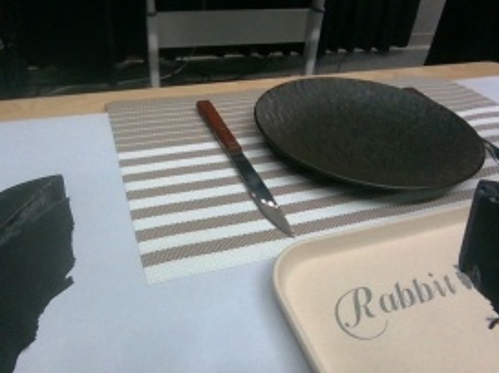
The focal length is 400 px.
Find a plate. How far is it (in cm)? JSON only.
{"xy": [364, 130], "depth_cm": 39.2}
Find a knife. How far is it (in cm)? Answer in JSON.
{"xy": [262, 196], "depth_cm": 30.9}
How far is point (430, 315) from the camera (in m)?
0.227
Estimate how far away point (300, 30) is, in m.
1.835
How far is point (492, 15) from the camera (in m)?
1.299
